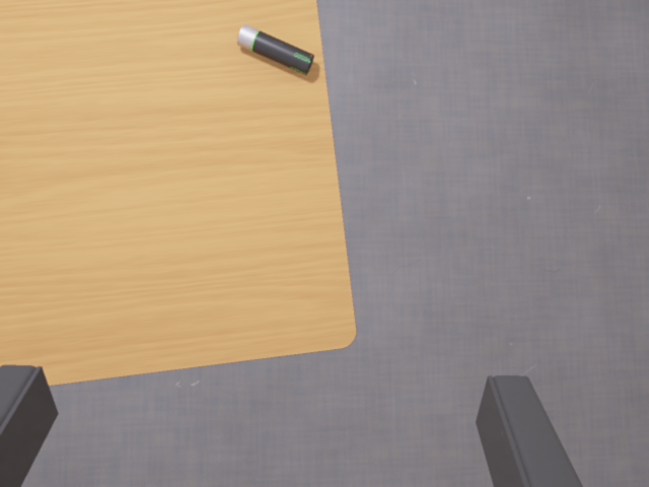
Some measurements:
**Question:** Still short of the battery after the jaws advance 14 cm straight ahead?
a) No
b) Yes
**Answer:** b)

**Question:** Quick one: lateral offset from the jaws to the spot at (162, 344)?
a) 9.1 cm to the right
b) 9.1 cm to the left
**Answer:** b)

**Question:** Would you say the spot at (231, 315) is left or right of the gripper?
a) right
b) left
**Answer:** b)

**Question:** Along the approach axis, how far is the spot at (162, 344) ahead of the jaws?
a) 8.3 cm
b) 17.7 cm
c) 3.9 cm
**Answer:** b)

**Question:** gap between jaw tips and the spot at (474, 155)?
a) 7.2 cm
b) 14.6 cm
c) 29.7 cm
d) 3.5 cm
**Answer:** c)

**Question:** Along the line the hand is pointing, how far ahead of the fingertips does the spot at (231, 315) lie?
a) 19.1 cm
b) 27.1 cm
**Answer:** a)

